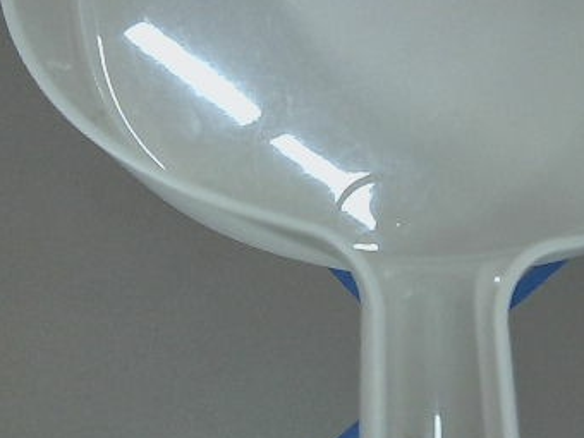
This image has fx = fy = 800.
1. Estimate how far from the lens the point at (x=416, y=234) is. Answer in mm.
Around 217 millimetres.
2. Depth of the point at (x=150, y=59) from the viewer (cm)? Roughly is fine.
Looks like 22 centimetres.
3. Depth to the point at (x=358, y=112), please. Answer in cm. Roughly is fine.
Estimated at 22 centimetres.
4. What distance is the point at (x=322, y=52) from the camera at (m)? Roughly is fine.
It's roughly 0.23 metres from the lens.
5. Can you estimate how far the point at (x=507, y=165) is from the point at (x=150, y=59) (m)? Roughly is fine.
Straight line: 0.10 metres.
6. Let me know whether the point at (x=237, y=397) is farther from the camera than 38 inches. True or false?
false
